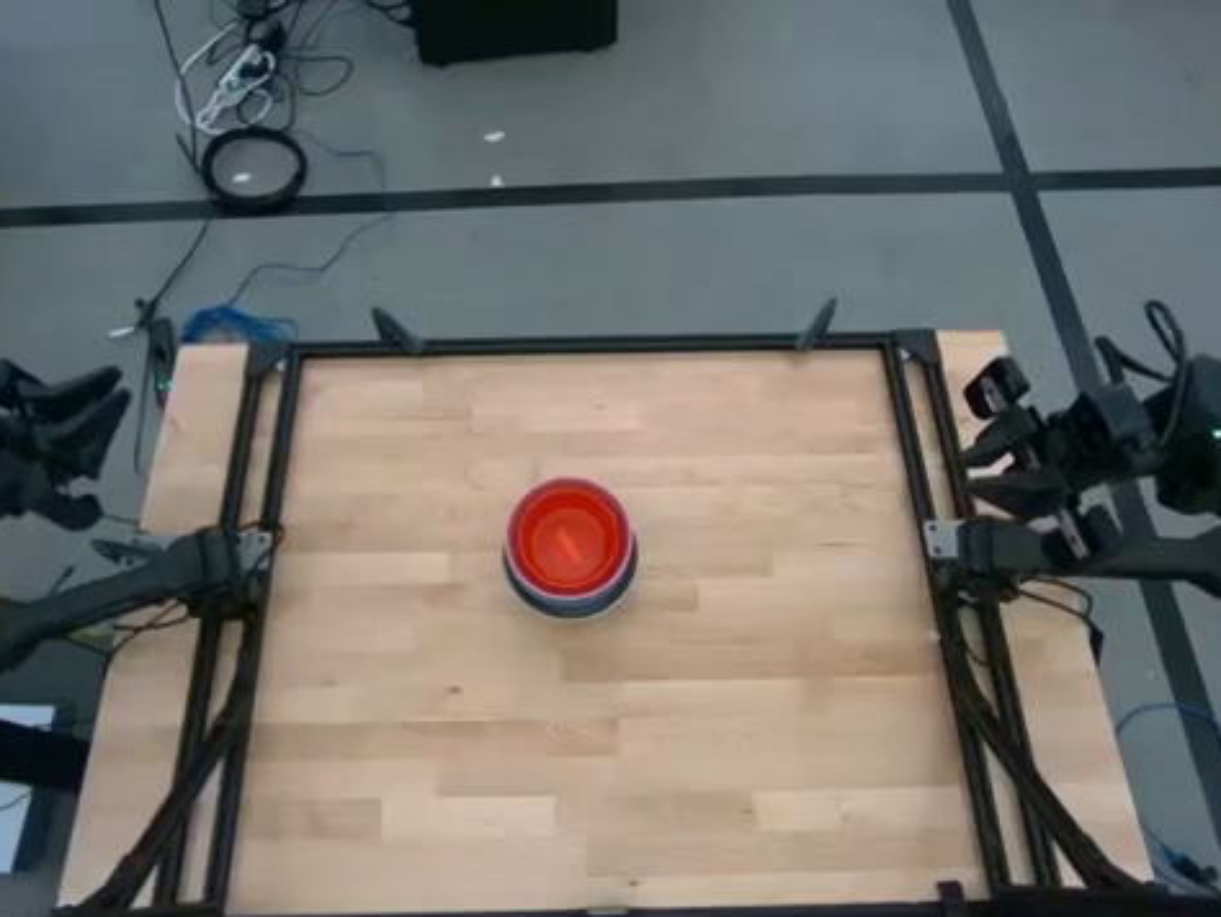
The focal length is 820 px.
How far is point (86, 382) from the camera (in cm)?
70.5
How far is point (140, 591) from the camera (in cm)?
91.0
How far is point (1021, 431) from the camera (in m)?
0.651
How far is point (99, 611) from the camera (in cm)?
89.9
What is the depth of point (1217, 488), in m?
0.663
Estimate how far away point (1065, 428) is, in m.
0.656
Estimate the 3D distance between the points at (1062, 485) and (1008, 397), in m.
0.099
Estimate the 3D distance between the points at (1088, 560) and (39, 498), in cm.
79.9
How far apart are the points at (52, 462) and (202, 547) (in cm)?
27.6
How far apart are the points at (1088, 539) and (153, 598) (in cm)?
92.4
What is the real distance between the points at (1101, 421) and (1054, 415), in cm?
4.9
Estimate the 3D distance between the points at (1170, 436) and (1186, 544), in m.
0.312
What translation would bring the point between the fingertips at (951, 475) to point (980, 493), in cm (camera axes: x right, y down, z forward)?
2.2, 1.4, -0.1
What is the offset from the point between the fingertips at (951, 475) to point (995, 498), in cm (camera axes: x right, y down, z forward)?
3.8, 1.9, 0.7
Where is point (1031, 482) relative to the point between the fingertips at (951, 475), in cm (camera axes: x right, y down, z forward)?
5.9, 0.6, -0.8
